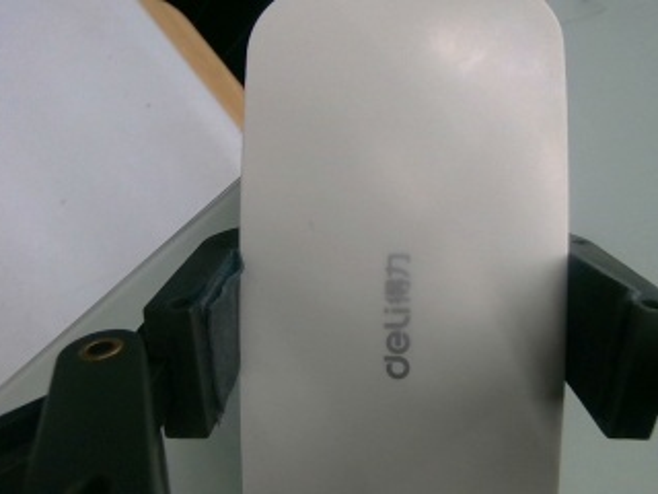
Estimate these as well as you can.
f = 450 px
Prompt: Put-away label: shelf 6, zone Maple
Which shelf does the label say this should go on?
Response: Shelf 6

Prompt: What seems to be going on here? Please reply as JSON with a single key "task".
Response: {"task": "gripping a pale, rounded rectangular object"}

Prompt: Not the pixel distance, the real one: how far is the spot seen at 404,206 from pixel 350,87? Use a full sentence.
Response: The segment joining the spot seen at 404,206 and pixel 350,87 has a length of 2.5 centimeters.

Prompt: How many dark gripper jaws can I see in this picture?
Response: There are two dark gripper jaws in view.

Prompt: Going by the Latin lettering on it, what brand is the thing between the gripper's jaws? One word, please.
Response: Deli

